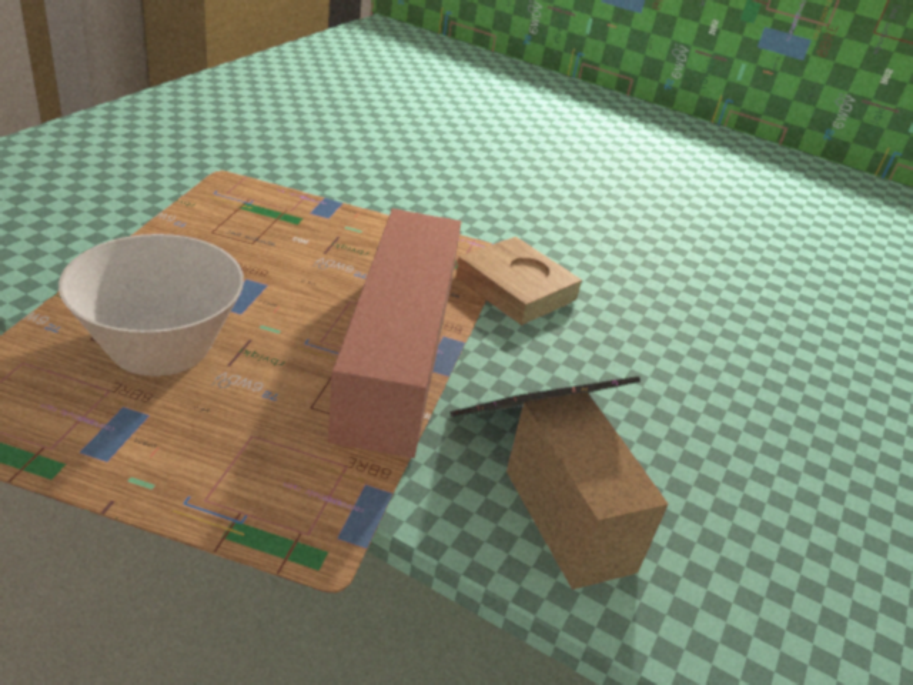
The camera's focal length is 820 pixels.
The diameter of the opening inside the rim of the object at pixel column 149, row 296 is 122 millimetres.
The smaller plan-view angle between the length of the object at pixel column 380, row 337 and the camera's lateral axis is 84 degrees.
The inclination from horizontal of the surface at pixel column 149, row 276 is 67 degrees.
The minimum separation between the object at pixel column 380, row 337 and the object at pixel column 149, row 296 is 85 millimetres.
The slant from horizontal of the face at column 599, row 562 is 90 degrees.
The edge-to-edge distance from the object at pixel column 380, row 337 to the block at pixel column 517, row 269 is 11 millimetres.
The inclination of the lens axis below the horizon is 37 degrees.
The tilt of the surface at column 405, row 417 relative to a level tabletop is 90 degrees.
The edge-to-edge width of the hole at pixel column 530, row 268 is 37 millimetres.
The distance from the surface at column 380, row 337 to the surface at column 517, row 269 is 228 millimetres.
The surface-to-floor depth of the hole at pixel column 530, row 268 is 5 millimetres.
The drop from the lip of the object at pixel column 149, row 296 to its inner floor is 58 millimetres.
